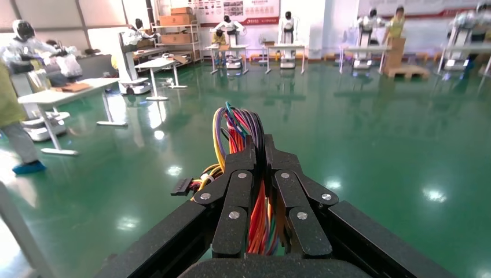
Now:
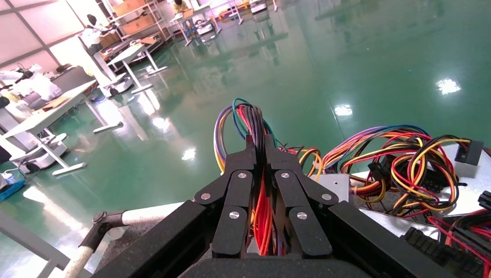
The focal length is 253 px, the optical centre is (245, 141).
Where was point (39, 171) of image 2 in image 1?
[29, 142]
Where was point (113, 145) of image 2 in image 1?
[110, 143]
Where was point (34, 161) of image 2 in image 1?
[29, 131]
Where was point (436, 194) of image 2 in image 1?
out of view
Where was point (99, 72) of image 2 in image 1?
[124, 69]
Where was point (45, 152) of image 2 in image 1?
[44, 127]
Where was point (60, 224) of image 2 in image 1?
[28, 206]
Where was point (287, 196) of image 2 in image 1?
on the gripper
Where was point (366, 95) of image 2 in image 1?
[359, 184]
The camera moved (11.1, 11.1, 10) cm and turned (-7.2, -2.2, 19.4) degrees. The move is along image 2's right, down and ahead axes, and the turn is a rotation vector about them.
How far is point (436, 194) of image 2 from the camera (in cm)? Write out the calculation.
In image 1: out of view, so can't triangulate
Estimated depth ≈ 23.0 cm
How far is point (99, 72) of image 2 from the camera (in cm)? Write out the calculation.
In image 1: (124, 69)
Lens distortion: small
Corrected for the turn = (124, 69) rotated by (7.2, 2.2, -19.4) degrees = (109, 80)
Parallax in x = 109 - 99 = 10 px
Pixels from centre = 109 - 245 = -136 px
Depth = (focal length * move right - pixels from centre * move ahead) / parallax = (253 * 11.1 - (-136) * 10) / 10 = (2808.3 - (-1360)) / 10 = 4168.3 / 10 = 416.8 cm
